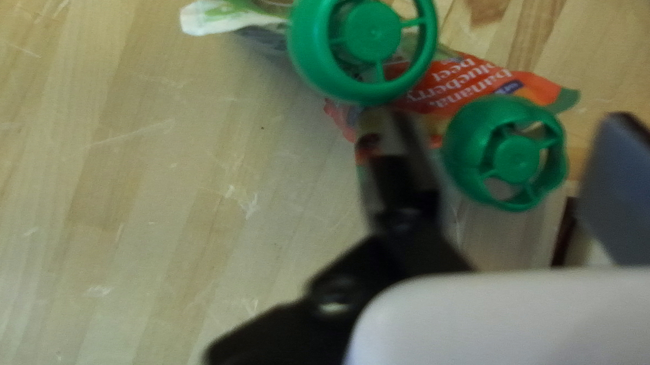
Q: Pixel <52, 199> from pixel <72, 328>, distance? (Unit: inches) Round it.
A: 3 inches.
Q: Pixel <62, 36> from pixel <113, 118>, distance? (Unit: inches) Round it.
A: 2 inches.
Q: Pixel <296, 139> from pixel <345, 307>, distance? (Unit: inches) Round it.
A: 8 inches.
Q: Assess if pixel <345, 307> is at a larger distance from the camera than pixel <52, 199>. Write 1 for yes and 0 for no.
A: 0
Q: which is deeper pixel <72, 328> or pixel <62, 36>
A: Pixel <72, 328>.
Q: How far does pixel <517, 311> lie from the point of view of this shot? (Unit: inches) Round it.
A: 3 inches.
Q: Depth to pixel <113, 118>, please. (Unit: inches) Round it.
A: 10 inches.
